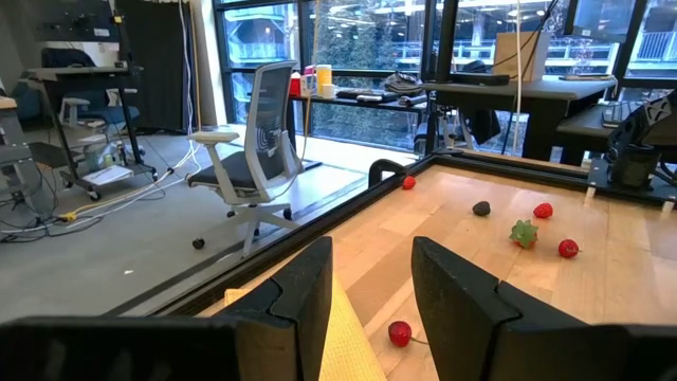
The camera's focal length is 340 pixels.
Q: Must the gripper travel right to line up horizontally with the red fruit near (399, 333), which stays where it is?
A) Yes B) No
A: A)
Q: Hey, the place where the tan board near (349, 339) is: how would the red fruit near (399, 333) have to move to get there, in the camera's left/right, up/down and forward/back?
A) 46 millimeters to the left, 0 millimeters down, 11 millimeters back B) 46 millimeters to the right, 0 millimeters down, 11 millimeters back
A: A)
